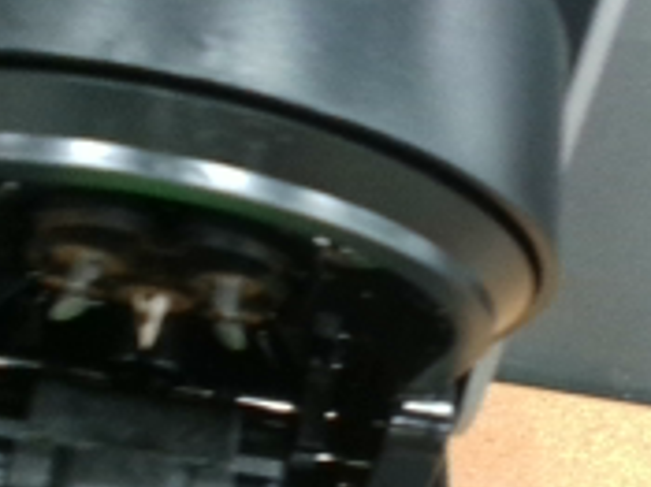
From where the picture was taken, the surface at 541,5 is about 139 millimeters away.
Of the surface at 94,109 and the surface at 578,53, the one farther from the camera is the surface at 578,53.
The estimated depth of the surface at 518,403 from the camera is 605 millimeters.
The surface at 50,109 sits 111 millimeters from the camera.
